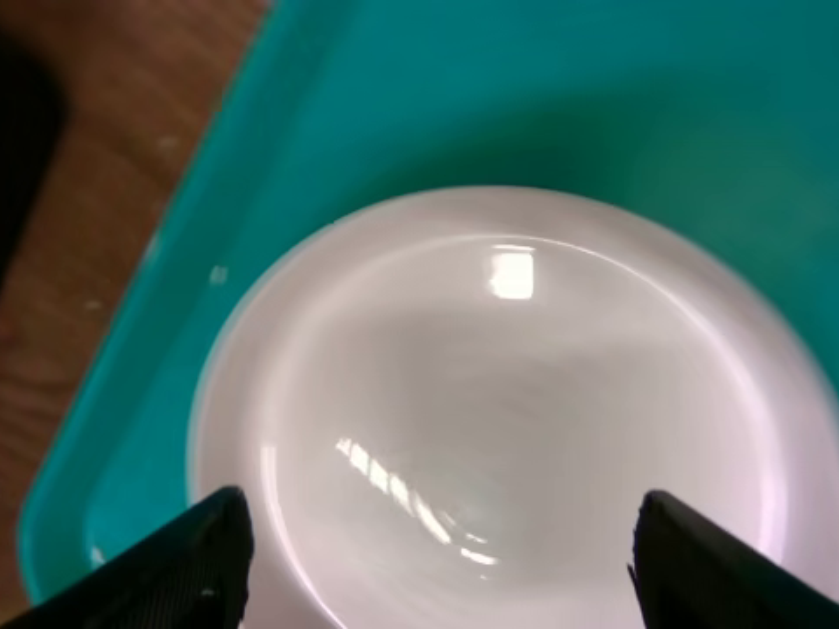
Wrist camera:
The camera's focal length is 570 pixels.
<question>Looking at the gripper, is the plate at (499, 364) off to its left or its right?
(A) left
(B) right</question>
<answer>(B) right</answer>
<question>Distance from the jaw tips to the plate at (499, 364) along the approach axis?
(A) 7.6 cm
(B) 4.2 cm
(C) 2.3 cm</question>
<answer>(A) 7.6 cm</answer>
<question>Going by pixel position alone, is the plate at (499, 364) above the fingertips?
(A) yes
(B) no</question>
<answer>(A) yes</answer>
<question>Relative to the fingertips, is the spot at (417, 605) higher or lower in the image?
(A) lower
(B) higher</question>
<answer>(A) lower</answer>
